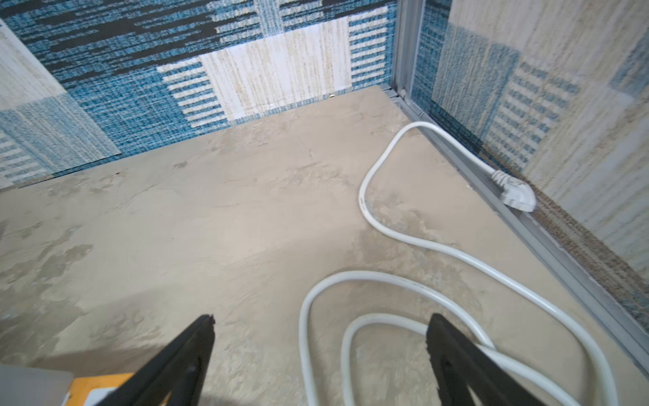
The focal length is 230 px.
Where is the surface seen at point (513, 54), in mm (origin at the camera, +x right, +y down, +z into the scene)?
(202, -143, 238)

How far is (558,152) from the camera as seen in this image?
222 millimetres

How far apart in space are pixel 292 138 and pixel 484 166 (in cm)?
27.8

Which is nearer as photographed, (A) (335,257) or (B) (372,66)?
(A) (335,257)

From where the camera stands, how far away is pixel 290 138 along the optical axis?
0.384 metres

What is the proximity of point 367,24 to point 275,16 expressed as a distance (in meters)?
0.164

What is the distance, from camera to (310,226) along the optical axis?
26.9cm

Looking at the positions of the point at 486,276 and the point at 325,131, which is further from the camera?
the point at 325,131

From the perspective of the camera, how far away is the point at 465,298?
0.201 meters

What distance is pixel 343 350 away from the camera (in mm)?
188

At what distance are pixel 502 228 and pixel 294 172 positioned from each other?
10.07 inches

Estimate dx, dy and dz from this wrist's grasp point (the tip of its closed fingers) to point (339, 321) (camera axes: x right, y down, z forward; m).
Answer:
(0.016, 0.049, 0.109)

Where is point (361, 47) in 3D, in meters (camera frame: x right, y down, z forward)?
(0.078, -0.273, 0.435)

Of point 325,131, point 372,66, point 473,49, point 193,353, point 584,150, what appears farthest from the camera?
point 372,66

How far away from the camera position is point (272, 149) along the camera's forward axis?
373 mm

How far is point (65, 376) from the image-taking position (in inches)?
8.18

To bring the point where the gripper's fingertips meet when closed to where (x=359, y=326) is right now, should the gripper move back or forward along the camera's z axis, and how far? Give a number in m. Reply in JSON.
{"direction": "forward", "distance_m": 0.103}

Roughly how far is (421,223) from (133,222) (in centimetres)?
37.7

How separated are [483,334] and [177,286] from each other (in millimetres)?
293

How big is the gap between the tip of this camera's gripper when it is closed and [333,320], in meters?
0.121

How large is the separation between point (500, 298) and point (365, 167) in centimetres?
19.6

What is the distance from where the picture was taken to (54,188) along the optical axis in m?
0.389

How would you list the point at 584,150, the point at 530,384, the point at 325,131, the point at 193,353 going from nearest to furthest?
the point at 193,353 < the point at 530,384 < the point at 584,150 < the point at 325,131

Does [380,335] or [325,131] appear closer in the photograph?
[380,335]

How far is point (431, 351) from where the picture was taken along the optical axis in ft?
0.309

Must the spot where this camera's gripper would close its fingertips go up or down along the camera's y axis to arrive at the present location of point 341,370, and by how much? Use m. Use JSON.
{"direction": "down", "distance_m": 0.075}

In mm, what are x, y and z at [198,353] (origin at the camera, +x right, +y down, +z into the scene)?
(-46, 53, 85)
